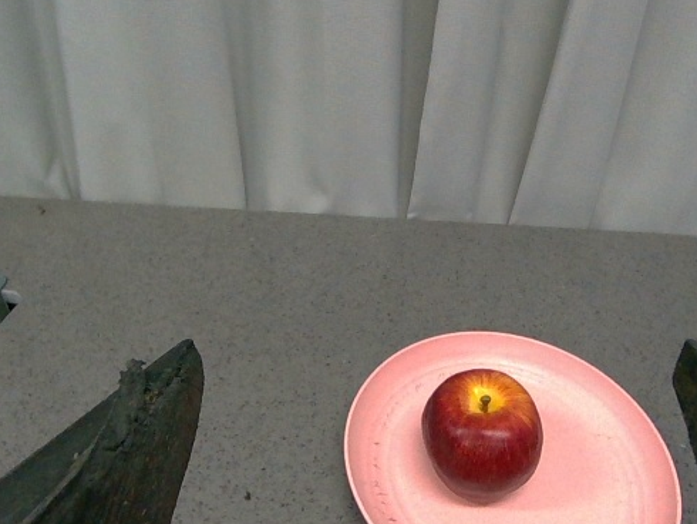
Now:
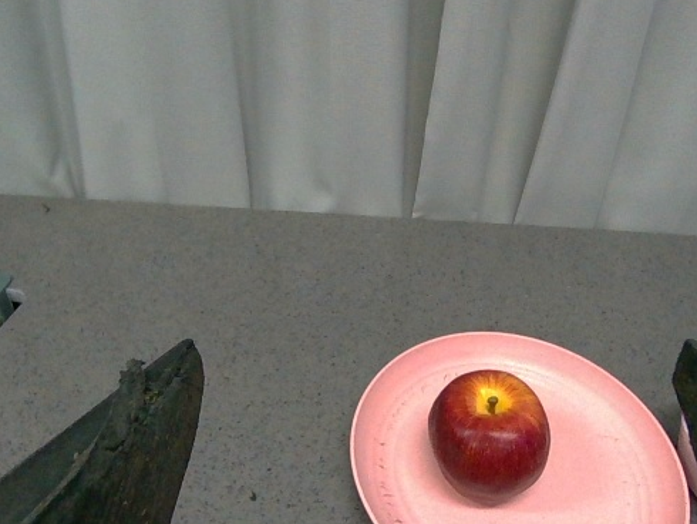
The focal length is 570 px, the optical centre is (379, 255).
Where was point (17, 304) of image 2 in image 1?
[13, 305]
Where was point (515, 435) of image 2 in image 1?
[508, 433]
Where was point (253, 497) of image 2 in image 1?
[248, 497]
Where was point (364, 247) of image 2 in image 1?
[359, 247]
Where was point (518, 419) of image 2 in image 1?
[510, 417]
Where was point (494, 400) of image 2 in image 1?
[487, 399]
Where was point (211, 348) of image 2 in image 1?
[206, 348]
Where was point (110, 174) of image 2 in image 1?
[105, 175]
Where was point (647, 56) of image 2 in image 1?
[640, 57]
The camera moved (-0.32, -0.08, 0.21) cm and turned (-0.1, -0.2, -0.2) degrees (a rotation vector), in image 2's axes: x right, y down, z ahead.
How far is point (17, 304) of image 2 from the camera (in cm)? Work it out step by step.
Same point in image 1: (13, 305)
Lens distortion: small
Corrected for the turn = (13, 305) rotated by (0.1, 0.2, 0.2) degrees = (16, 303)
Shift in x = 16 - 17 = -1 px, too small to triangulate
Depth: about 56.1 cm
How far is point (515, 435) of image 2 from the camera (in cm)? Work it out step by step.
Same point in image 1: (508, 433)
Lens distortion: small
Corrected for the turn = (508, 433) rotated by (0.1, 0.2, 0.2) degrees = (509, 433)
Shift in x = 509 - 515 = -6 px, too small to triangulate
Depth: about 34.2 cm
